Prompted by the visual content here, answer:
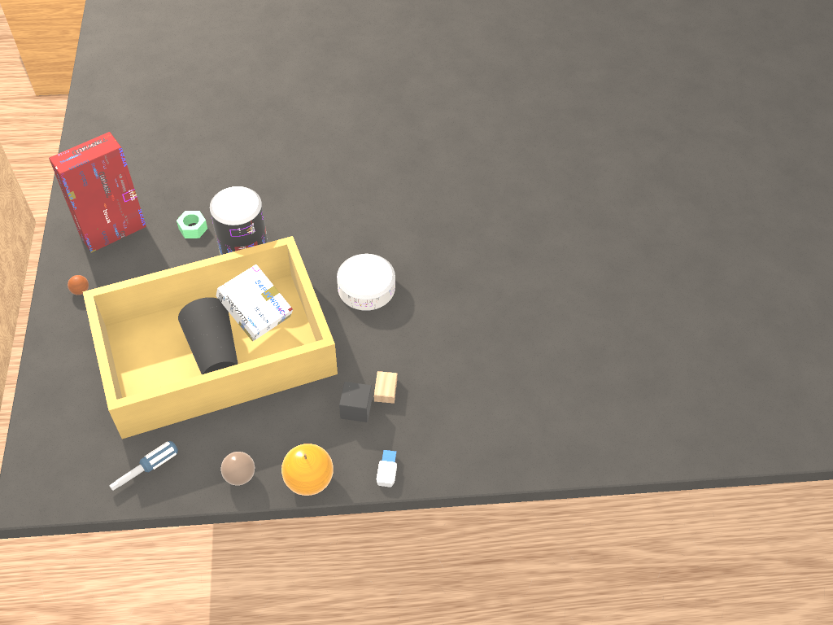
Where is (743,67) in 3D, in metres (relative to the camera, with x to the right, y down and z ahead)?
(0.588, -0.440, 1.762)

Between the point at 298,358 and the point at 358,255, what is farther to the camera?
the point at 358,255

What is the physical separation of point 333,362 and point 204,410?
0.184 meters

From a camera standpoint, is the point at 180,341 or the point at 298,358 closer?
the point at 298,358

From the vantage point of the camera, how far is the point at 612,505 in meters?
2.021

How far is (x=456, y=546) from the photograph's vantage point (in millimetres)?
1963

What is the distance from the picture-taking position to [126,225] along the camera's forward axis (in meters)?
1.487

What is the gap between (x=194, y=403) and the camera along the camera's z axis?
129.4 cm

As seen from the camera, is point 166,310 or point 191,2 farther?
point 191,2

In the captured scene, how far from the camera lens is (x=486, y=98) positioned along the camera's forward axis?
1701 millimetres

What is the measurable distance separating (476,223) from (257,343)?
0.396 meters

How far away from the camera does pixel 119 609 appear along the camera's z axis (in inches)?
73.87

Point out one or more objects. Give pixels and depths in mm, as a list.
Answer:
- ball (77, 285): 1416 mm

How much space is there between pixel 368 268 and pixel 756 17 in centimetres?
95.9

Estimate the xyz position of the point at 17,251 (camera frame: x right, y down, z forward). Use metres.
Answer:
(-0.936, -0.144, 2.296)

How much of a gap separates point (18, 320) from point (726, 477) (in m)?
1.665

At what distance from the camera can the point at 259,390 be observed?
1.326m

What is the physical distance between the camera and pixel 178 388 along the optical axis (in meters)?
1.259
